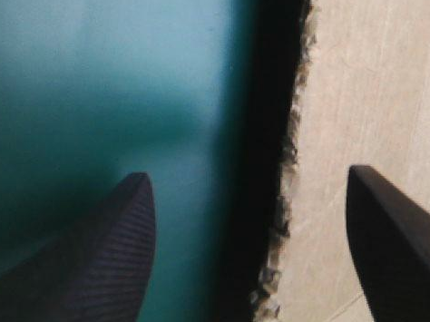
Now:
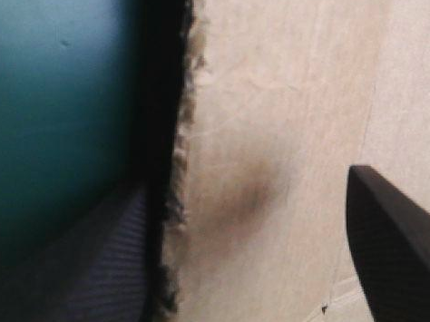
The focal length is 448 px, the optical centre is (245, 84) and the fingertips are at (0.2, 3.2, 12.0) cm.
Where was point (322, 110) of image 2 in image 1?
[388, 92]
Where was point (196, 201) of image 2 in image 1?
[305, 147]
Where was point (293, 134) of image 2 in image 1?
[369, 108]
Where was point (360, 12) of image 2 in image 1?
[415, 16]
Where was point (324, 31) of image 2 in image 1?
[391, 27]
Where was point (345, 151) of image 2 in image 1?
[402, 133]
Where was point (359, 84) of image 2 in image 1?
[414, 76]
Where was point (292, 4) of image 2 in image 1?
[371, 3]
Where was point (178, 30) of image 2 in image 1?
[298, 16]
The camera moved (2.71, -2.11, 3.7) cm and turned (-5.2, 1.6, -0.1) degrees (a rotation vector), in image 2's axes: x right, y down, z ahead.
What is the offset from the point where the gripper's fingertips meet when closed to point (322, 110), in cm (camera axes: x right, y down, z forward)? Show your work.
Match in image 1: (388, 92)
Lens distortion: small
Without the rotation = (388, 92) rotated by (5.2, -1.6, 0.1) degrees = (375, 52)
Parallax in y = 52 - 110 = -58 px
Pixels from centre = 52 - 84 = -32 px
Depth = (focal length * move down - pixels from centre * move ahead) / parallax = (448 * (-2.11) - (-32) * 3.7) / (-58) = (-945.28 - (-118.4)) / (-58) = -826.88 / (-58) = 14.3 cm
Right of the camera = (x - centre x) * depth / focal length = (322 - 245) * 14.3 / 448 = 2.5 cm
Down from the camera = (y - centre y) * depth / focal length = (110 - 84) * 14.3 / 448 = 0.8 cm
Offset = (right, down, depth) - fingertips = (2.5, 0.8, 14.3) - (0.2, 3.2, 12.0) = (2.3, -2.4, 2.3) cm
Between the fingers? no
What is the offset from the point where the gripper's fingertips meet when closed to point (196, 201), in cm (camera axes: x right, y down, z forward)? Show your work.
Match in image 1: (305, 147)
Lens distortion: small
Without the rotation = (305, 147) rotated by (5.2, -1.6, 0.1) degrees = (292, 106)
Parallax in x = 292 - 196 = 96 px
Pixels from centre = 292 - 245 = 47 px
Depth = (focal length * move right - pixels from centre * move ahead) / parallax = (448 * 2.71 - 47 * 3.7) / 96 = (1214.08 - 173.9) / 96 = 1040.18 / 96 = 10.8 cm
Right of the camera = (x - centre x) * depth / focal length = (196 - 245) * 10.8 / 448 = -1.2 cm
Down from the camera = (y - centre y) * depth / focal length = (201 - 84) * 10.8 / 448 = 2.8 cm
Offset = (right, down, depth) - fingertips = (-1.2, 2.8, 10.8) - (0.2, 3.2, 12.0) = (-1.4, -0.4, -1.2) cm
Between the fingers? yes
